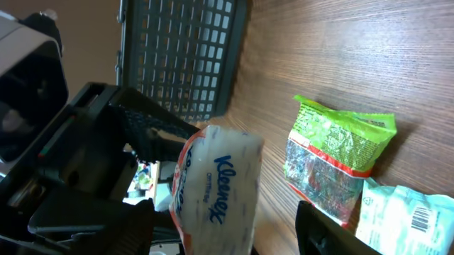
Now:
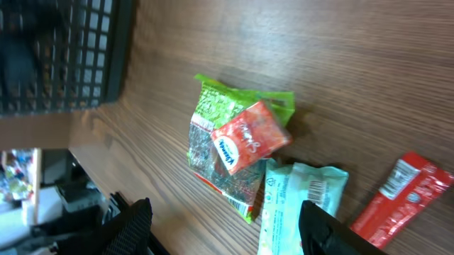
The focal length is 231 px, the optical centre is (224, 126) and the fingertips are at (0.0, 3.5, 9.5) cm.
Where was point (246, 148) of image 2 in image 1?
[341, 165]
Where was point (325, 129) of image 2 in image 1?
[436, 153]
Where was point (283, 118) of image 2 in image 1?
[382, 139]
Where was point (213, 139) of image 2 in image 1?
[309, 154]
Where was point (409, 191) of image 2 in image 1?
out of view
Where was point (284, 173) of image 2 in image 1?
[383, 194]
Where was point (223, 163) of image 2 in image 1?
[317, 178]
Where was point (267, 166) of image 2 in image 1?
[364, 185]
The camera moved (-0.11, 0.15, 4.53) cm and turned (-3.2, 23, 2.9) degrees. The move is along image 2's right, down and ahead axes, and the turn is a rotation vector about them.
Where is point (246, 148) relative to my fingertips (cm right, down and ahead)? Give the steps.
In image 1: (341, 165)
Lens distortion: small
Without the rotation = (341, 165) rotated by (3.2, -23, -2.9) degrees = (240, 145)
Disparity in x = 240 − 246 = -6 px, too small to triangulate
Estimated depth ≈ 23.7 cm
Right of the camera = (x − centre x) × depth / focal length = (246 − 224) × 23.7 / 231 = 2.3 cm
Down from the camera = (y − centre y) × depth / focal length = (148 − 126) × 23.7 / 231 = 2.3 cm
From the fingertips = (right, down, depth) − fingertips = (2.3, 2.3, 23.7) − (0.0, 3.5, 9.5) = (2.3, -1.2, 14.2) cm
Between the fingers? no
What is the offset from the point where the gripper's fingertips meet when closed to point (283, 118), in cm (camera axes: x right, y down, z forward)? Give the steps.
In image 1: (382, 139)
Lens distortion: small, but the point shifts too little to triangulate reliably
Estimated depth ≈ 25.3 cm
Right of the camera = (x − centre x) × depth / focal length = (283 − 224) × 25.3 / 231 = 6.5 cm
Down from the camera = (y − centre y) × depth / focal length = (118 − 126) × 25.3 / 231 = -0.9 cm
From the fingertips = (right, down, depth) − fingertips = (6.5, -0.9, 25.3) − (0.0, 3.5, 9.5) = (6.5, -4.4, 15.8) cm
Between the fingers? no
